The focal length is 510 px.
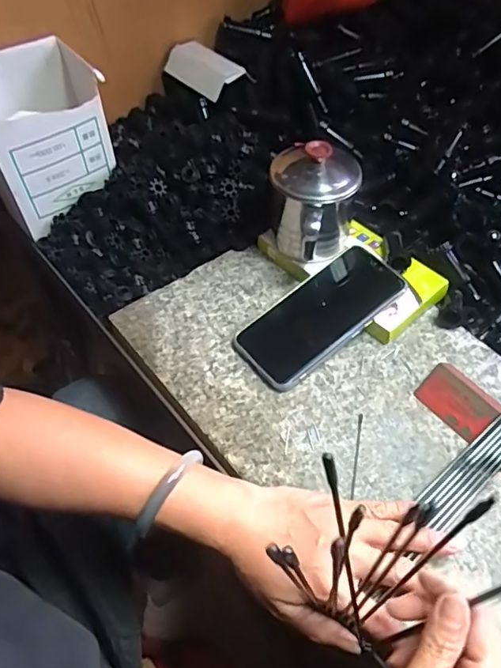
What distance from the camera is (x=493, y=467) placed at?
37.0 centimetres

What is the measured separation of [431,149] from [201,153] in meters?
0.242

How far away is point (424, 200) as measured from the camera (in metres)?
0.521

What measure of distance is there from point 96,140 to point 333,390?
35.3 cm

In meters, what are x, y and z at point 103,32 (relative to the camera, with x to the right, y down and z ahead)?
(-0.153, -0.314, 0.573)

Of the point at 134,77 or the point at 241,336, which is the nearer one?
the point at 241,336

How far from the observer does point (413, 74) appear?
598 mm

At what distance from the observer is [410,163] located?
0.548 meters

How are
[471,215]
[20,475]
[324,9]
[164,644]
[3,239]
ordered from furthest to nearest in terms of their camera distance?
[3,239] > [164,644] > [324,9] > [471,215] > [20,475]

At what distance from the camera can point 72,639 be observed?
30.9 centimetres

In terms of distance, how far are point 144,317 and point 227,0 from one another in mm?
407

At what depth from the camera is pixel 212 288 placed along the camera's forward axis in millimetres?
522

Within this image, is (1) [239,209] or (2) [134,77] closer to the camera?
(1) [239,209]

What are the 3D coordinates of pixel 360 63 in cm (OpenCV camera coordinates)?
(12.8, -30.9, 60.5)

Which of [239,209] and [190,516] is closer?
[190,516]

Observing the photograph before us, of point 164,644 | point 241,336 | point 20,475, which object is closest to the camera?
point 20,475

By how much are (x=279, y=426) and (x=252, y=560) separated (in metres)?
0.119

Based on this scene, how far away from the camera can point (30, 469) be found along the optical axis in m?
0.326

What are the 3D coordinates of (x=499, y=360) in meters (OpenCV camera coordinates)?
(0.232, 0.024, 0.458)

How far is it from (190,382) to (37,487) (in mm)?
158

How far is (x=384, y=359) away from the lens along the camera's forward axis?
18.20 inches

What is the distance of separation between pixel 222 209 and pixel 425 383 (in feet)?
0.907

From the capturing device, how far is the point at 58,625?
1.024ft
